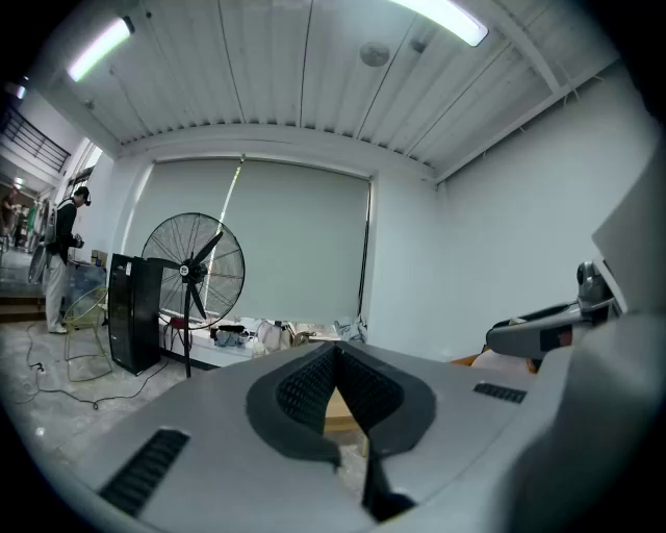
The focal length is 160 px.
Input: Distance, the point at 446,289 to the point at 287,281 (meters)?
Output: It's about 1.91 m.
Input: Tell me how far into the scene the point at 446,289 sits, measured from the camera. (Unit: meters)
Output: The point at 446,289 sits about 1.69 m away.
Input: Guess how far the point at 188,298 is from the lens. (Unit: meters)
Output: It's about 0.86 m away.
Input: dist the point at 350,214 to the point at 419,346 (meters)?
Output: Best guess: 1.82 m.
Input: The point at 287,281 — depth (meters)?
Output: The point at 287,281 sits about 1.65 m away.
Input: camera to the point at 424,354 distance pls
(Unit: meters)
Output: I'd estimate 1.65 m.
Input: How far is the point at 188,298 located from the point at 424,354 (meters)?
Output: I'd say 2.44 m.
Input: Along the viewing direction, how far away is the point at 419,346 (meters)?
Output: I'd estimate 1.65 m.
